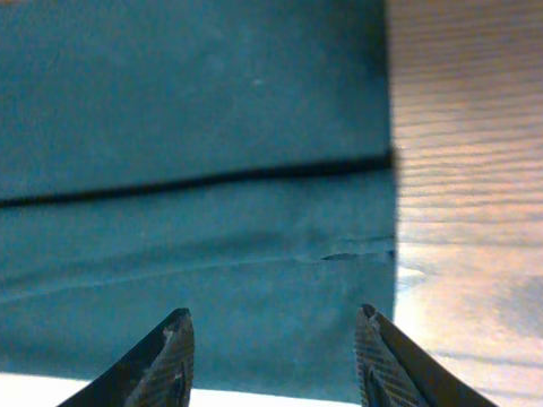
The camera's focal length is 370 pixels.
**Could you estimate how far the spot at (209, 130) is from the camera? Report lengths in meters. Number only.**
0.203

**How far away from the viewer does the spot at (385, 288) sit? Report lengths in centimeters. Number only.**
20.9

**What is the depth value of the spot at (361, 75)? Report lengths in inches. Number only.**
7.2

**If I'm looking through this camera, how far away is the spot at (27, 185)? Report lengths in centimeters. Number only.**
23.0

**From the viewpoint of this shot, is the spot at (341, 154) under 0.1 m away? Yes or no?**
No.

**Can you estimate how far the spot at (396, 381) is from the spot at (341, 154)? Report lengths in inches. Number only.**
5.7

